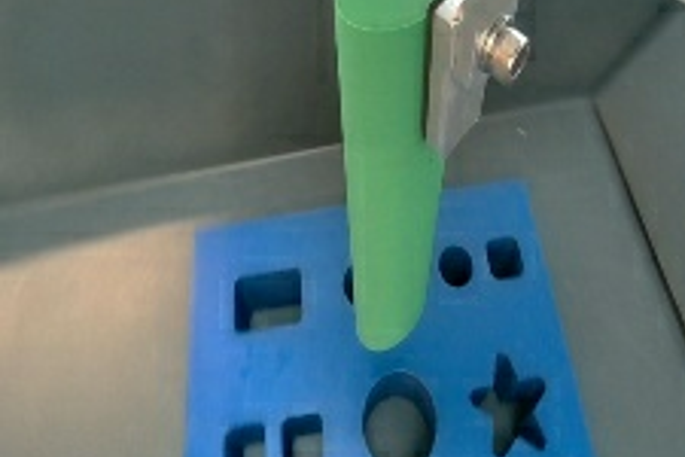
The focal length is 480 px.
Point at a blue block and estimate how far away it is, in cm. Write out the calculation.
Location: (491, 330)
Edges: (190, 377), (573, 377)
Apparent span = 573 − 190 = 383 px
Actual span ≈ 23.0 cm
Depth = focal length × actual span / apparent span = 480 × 23.0 / 383 = 28.8 cm
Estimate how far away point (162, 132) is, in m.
0.371
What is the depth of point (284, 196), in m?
0.387
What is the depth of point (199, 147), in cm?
38.4
